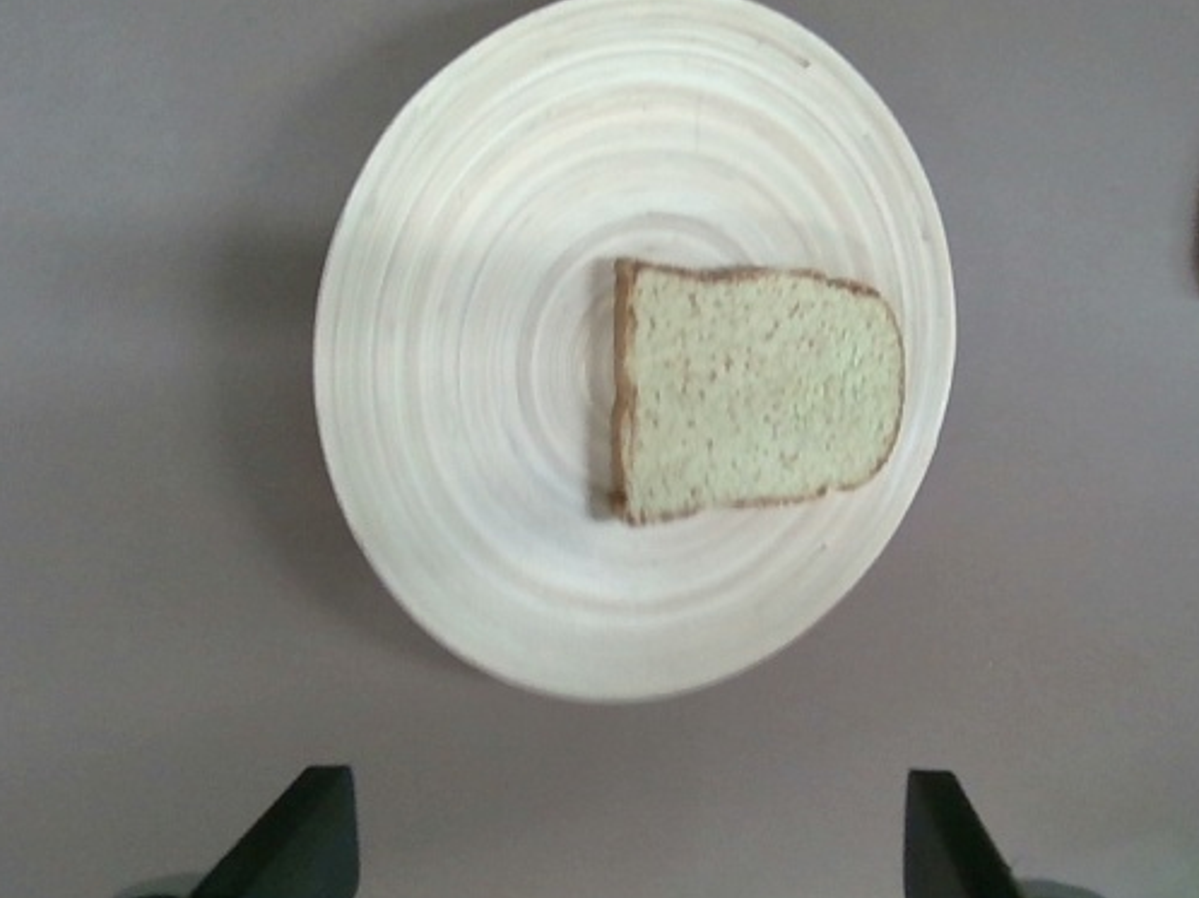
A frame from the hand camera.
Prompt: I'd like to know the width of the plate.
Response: 30.0 cm

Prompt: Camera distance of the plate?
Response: 38.6 cm

